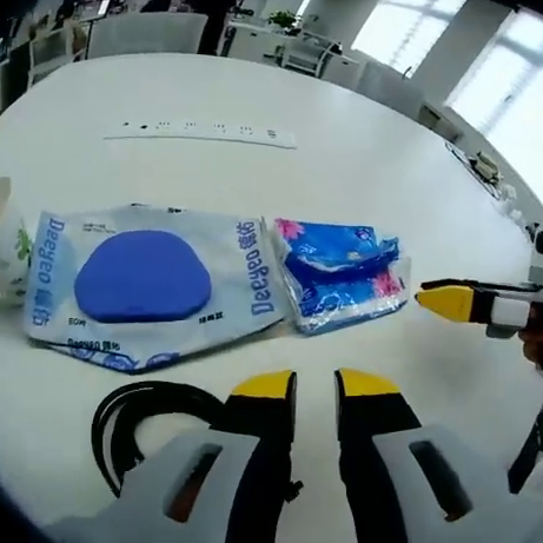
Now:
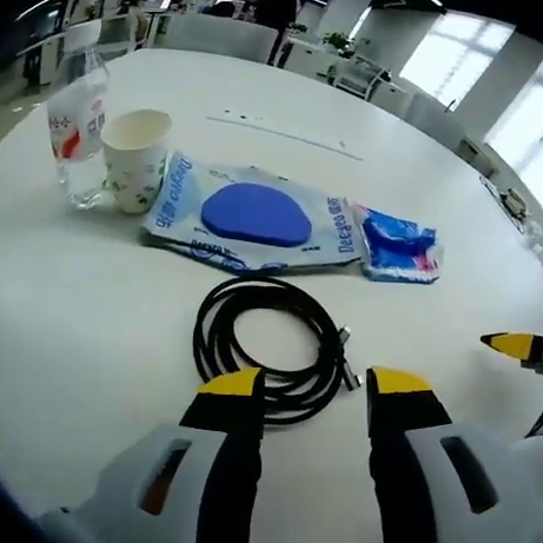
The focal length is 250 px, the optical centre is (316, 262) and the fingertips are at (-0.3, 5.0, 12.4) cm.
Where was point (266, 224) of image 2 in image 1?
[152, 291]
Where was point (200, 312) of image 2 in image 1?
[94, 439]
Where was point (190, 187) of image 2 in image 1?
[63, 258]
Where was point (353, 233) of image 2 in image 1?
[272, 279]
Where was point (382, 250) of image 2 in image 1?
[322, 286]
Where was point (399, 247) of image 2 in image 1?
[348, 275]
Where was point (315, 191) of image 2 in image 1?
[218, 218]
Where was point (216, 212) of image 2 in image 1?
[89, 291]
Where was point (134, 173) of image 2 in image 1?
out of view
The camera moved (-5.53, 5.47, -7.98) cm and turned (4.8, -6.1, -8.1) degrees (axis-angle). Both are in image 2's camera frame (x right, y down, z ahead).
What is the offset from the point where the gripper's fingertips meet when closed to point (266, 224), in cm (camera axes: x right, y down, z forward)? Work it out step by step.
In image 1: (152, 291)
Lens distortion: too large to triangulate
Depth by eye ≈ 23.3 cm
Right of the camera = (x - centre x) · depth / focal length = (266 - 316) · 23.3 / 250 = -4.7 cm
Down from the camera = (y - centre y) · depth / focal length = (224 - 262) · 23.3 / 250 = -3.5 cm
From the fingertips = (right, down, depth) - fingertips = (-4.7, -3.5, 23.3) - (-0.3, 5.0, 12.4) = (-4.4, -8.5, 10.9) cm
Between the fingers? no
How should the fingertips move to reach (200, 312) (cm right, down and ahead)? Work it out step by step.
In image 1: (94, 439)
Lens distortion: too large to triangulate
Depth by eye ≈ 15.7 cm
Right of the camera ≈ -8.0 cm
Down from the camera ≈ 3.5 cm
From the fingertips = (right, down, depth) - fingertips = (-8.0, 3.5, 15.7) - (-0.3, 5.0, 12.4) = (-7.7, -1.5, 3.3) cm
Between the fingers? no
